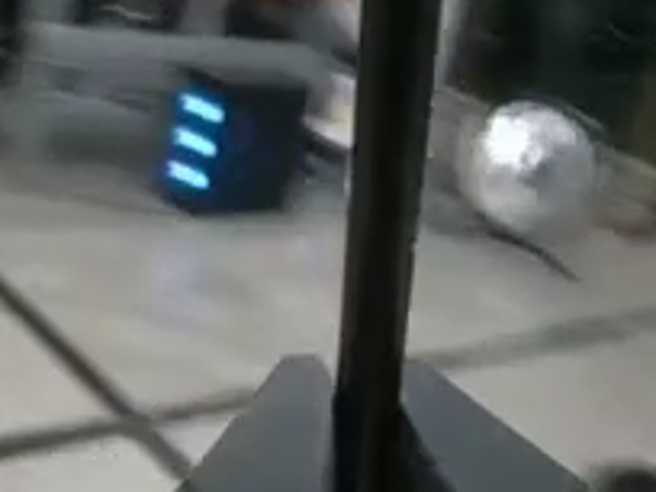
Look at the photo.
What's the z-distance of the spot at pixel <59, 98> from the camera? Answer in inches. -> about 134.5 in
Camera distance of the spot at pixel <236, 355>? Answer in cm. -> about 269.4 cm
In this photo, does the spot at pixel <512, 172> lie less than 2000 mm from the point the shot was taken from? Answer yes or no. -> no
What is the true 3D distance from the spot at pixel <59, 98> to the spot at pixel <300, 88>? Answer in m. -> about 0.813 m
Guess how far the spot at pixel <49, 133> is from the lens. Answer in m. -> about 3.465 m
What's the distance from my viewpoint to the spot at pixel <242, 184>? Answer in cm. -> about 357.8 cm
